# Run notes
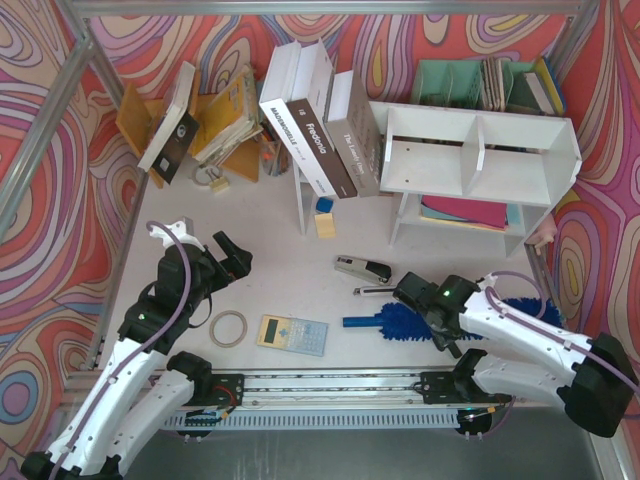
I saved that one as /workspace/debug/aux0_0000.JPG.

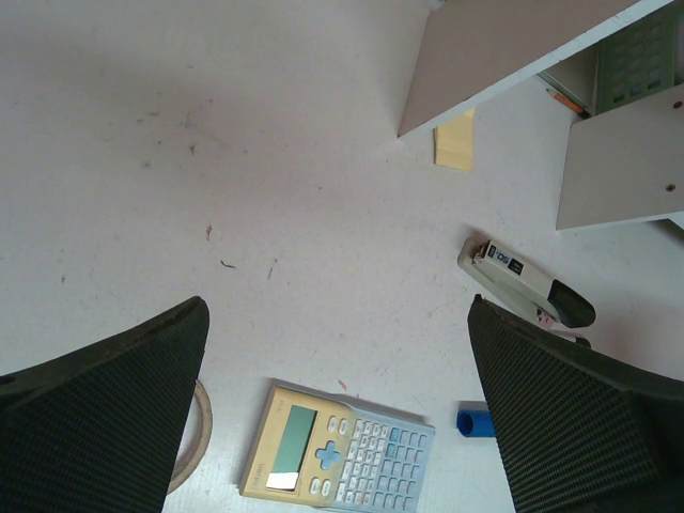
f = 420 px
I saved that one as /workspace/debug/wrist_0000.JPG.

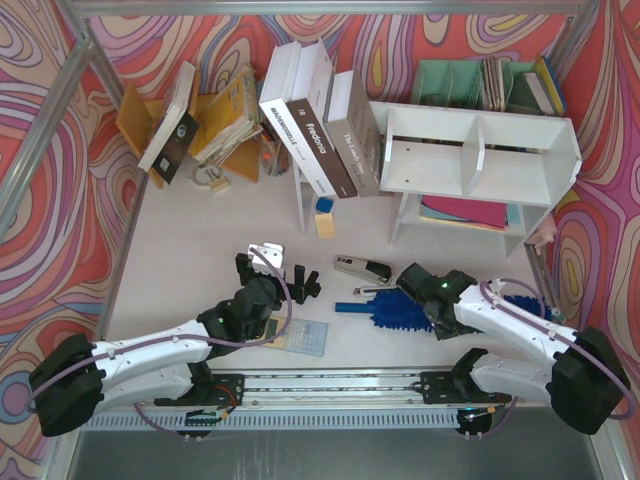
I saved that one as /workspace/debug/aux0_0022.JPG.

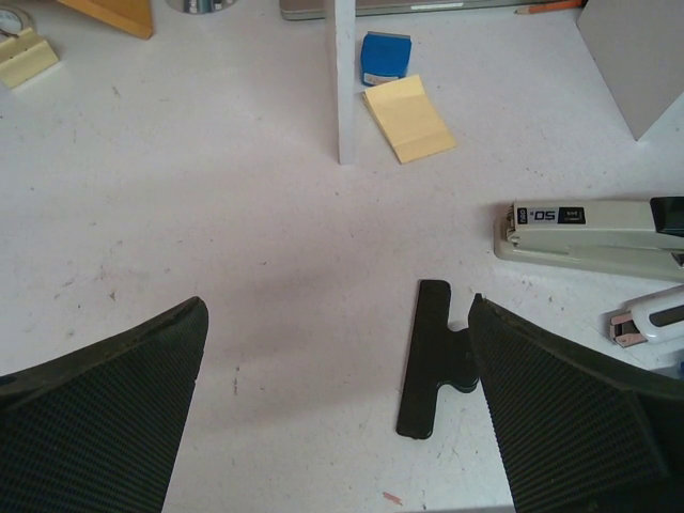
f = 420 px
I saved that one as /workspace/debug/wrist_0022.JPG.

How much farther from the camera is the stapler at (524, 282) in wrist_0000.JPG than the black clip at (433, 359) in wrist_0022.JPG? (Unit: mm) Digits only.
149
